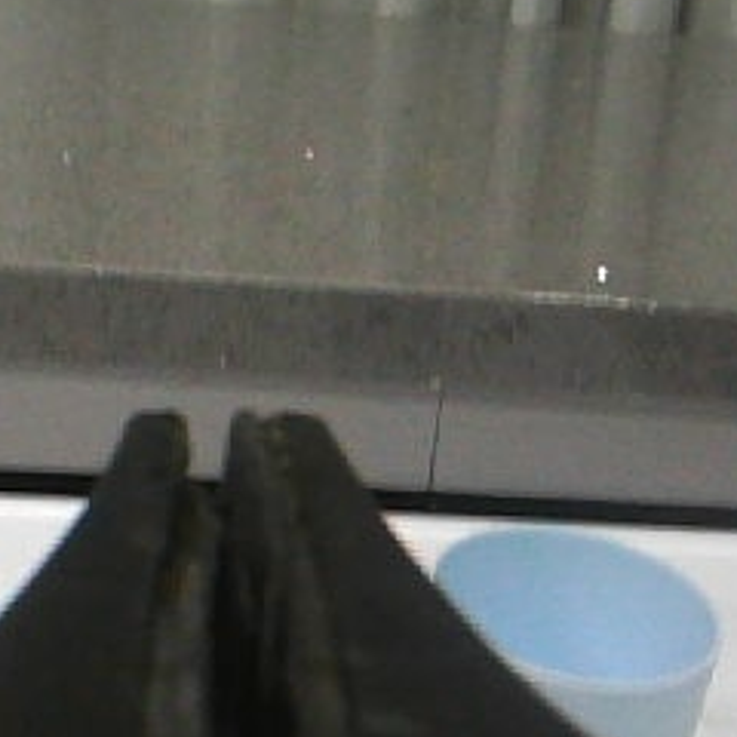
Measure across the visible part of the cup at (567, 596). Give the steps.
Actual span ~ 7.6 cm
Endpoints: (487, 531), (701, 707)
Span in the image = sqrt((701 - 487)**2 + (707 - 531)**2) = 277 px
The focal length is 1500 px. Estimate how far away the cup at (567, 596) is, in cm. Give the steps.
Depth = focal length * actual span / span in the image = 1500 * 7.6 / 277 = 41.2 cm
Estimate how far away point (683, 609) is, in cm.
40.8
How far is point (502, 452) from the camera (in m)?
0.612
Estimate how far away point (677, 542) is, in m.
0.604
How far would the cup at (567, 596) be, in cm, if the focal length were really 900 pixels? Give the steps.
Depth = focal length * actual span / span in the image = 900 * 7.6 / 277 = 24.7 cm
